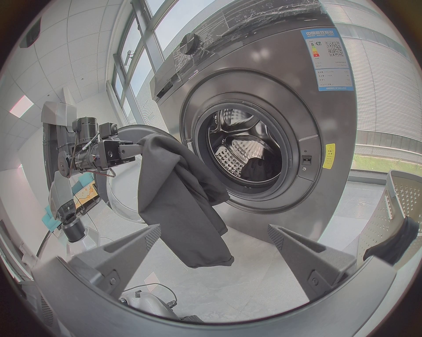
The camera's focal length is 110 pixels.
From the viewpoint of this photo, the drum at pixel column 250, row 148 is 58cm away.
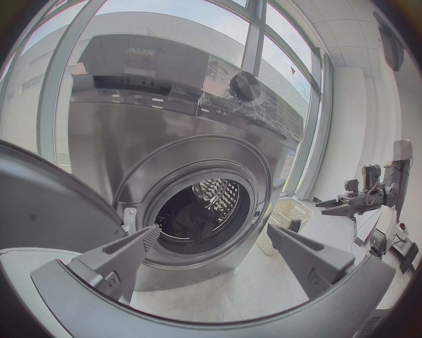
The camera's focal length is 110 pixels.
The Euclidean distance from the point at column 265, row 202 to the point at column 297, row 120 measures 30cm.
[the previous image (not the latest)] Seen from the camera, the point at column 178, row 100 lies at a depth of 33cm.
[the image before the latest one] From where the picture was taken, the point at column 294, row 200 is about 27cm away.
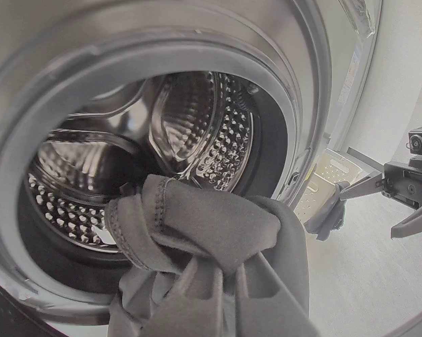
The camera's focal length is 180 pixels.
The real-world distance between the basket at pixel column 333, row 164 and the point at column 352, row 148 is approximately 145cm.
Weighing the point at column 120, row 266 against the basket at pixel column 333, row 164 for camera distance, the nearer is the point at column 120, row 266.
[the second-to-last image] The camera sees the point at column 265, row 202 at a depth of 37cm.
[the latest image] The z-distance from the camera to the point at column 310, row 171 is 30cm.
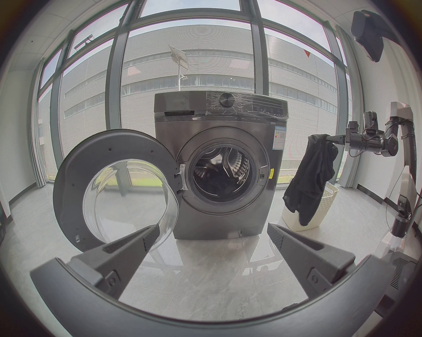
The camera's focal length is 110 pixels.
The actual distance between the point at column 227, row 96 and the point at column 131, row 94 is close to 112cm.
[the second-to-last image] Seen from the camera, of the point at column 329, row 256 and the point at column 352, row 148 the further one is the point at column 352, row 148.
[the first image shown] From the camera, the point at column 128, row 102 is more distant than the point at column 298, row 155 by 177cm.
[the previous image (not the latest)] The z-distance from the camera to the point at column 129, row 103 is 33cm.
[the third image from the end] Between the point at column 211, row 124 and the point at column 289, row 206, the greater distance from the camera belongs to the point at column 289, row 206.
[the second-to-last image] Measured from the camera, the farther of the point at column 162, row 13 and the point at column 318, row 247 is the point at column 318, row 247.
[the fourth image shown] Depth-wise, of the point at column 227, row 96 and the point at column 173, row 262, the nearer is the point at column 227, row 96.
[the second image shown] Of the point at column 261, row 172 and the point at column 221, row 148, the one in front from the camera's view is the point at column 221, row 148.
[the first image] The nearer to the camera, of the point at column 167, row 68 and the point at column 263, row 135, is the point at column 167, row 68.
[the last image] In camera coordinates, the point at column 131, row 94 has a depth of 90cm.
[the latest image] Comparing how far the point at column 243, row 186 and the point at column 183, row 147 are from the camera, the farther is the point at column 243, row 186.
